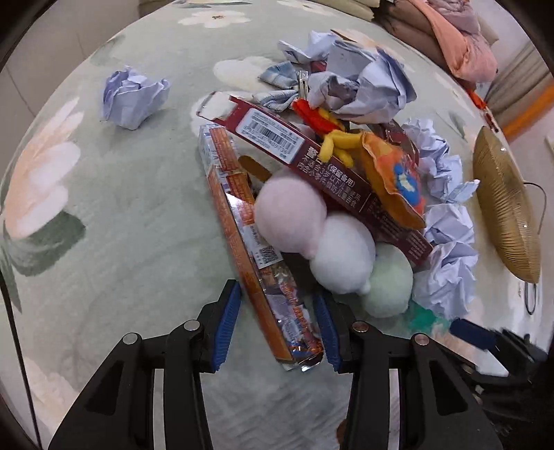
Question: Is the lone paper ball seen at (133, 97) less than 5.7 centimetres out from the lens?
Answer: no

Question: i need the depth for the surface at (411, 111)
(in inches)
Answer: Roughly 8.8 inches from the viewpoint.

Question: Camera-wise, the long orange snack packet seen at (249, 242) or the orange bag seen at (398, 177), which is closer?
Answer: The orange bag is nearer.

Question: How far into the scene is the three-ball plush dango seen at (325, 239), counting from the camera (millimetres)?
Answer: Around 98 millimetres.

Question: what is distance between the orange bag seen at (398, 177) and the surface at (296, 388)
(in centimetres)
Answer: 13.3 centimetres or so.

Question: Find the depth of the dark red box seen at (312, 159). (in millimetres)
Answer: 94 millimetres or so.

